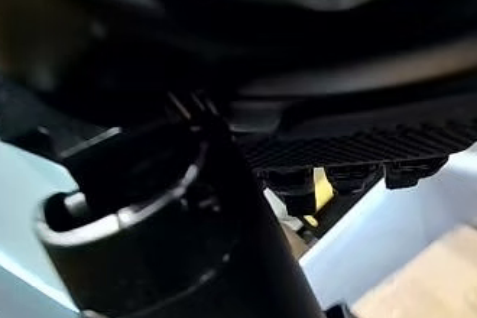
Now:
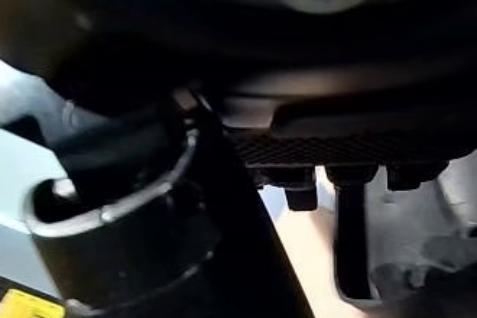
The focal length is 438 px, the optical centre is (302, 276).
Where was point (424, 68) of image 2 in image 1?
on the gripper
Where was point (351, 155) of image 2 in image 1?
on the gripper
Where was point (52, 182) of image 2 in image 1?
on the gripper
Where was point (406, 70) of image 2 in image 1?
on the gripper
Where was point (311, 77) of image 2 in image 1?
on the gripper
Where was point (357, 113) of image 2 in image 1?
on the gripper
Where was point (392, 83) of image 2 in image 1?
on the gripper
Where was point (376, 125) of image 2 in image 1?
on the gripper
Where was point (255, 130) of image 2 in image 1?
on the gripper
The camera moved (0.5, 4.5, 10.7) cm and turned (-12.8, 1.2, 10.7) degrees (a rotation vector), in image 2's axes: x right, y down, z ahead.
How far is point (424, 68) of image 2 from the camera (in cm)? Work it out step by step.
Match in image 1: it moves with the camera, so can't triangulate
Estimated depth ≈ 5.3 cm
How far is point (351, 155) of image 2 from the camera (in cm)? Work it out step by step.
Match in image 1: it moves with the camera, so can't triangulate
Estimated depth ≈ 7.4 cm
